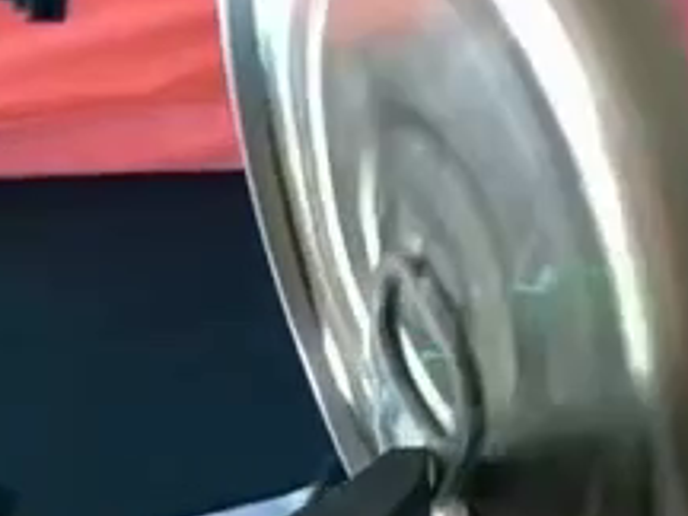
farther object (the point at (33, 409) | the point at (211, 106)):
point at (211, 106)
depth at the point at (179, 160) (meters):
2.26
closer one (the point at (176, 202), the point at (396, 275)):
point at (396, 275)
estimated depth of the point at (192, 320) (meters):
2.00
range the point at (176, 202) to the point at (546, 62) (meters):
2.13
